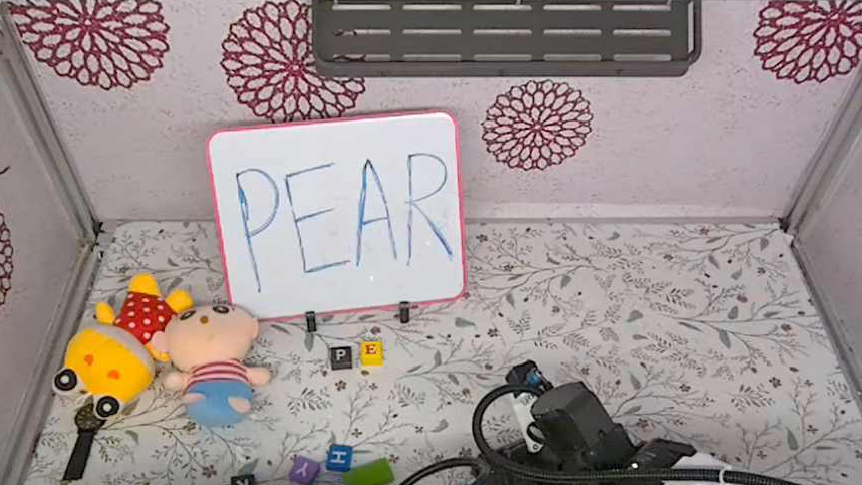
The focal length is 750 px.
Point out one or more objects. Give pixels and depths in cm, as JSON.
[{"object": "pink framed whiteboard", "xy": [341, 214], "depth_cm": 106.2}, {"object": "yellow red plush toy", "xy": [111, 361], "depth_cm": 98.4}]
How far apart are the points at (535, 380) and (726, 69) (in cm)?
59.3
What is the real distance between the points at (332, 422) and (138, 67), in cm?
56.9
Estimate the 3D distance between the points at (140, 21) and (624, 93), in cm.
69.1
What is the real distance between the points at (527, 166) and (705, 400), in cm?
45.3
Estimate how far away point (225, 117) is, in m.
1.12
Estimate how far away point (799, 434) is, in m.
0.99
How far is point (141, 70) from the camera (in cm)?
106.0
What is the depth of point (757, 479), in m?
0.57
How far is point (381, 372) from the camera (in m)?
1.06
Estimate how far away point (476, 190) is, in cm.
125.4
